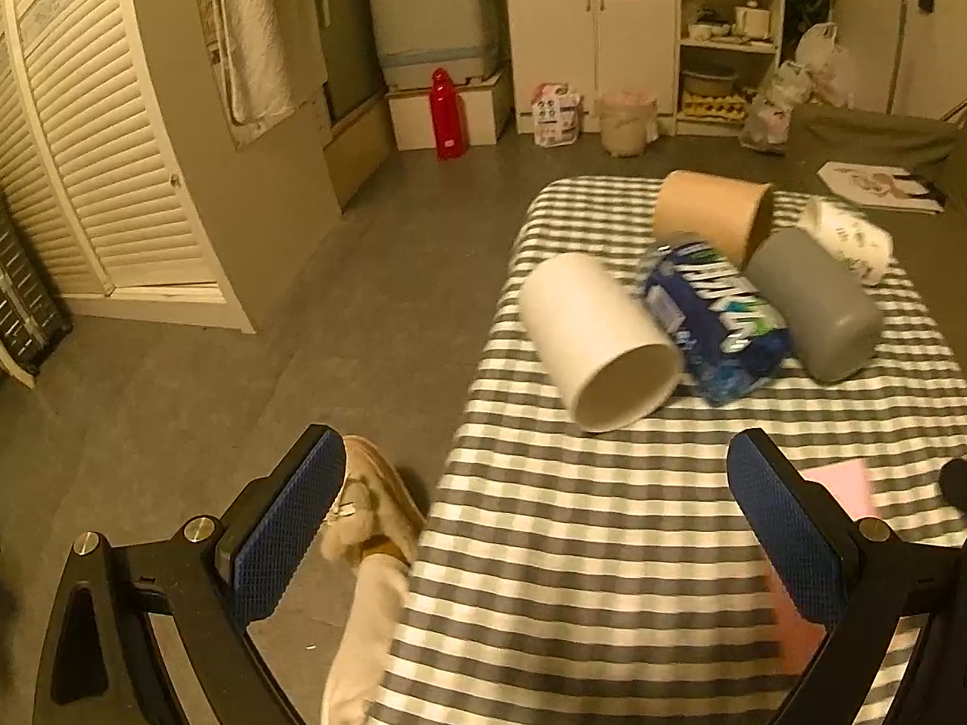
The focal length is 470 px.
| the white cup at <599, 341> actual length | 11.6 centimetres |
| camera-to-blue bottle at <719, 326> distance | 25.1 centimetres |
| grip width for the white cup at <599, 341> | 6.7 centimetres |
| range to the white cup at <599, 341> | 24.1 centimetres |
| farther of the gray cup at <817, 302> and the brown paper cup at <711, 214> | The brown paper cup |
